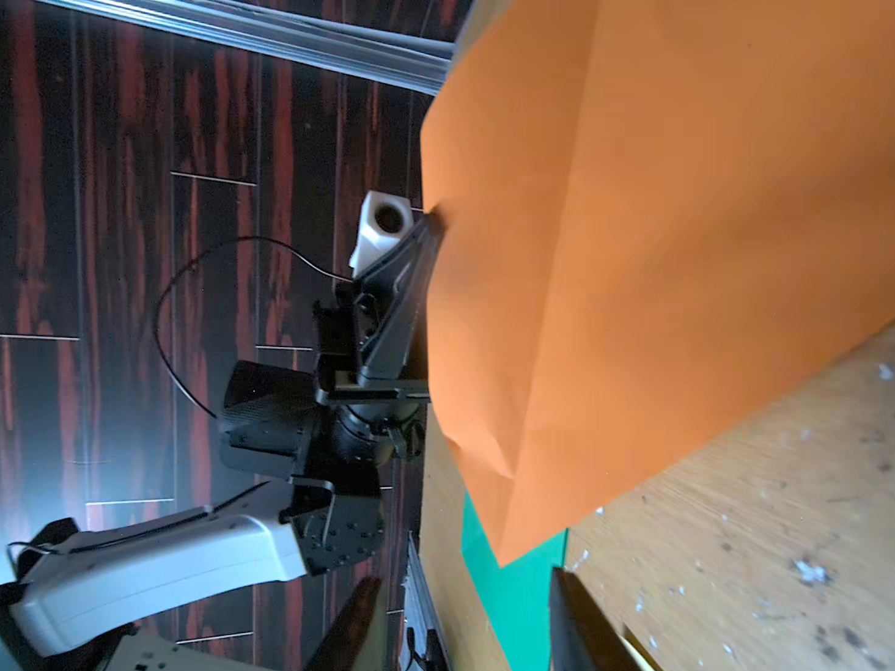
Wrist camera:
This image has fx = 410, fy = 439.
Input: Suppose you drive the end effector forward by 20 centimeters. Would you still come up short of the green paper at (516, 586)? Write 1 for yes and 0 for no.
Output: 0
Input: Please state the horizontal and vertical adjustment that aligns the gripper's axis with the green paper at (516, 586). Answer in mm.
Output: 43 millimeters to the right, then 187 millimeters down
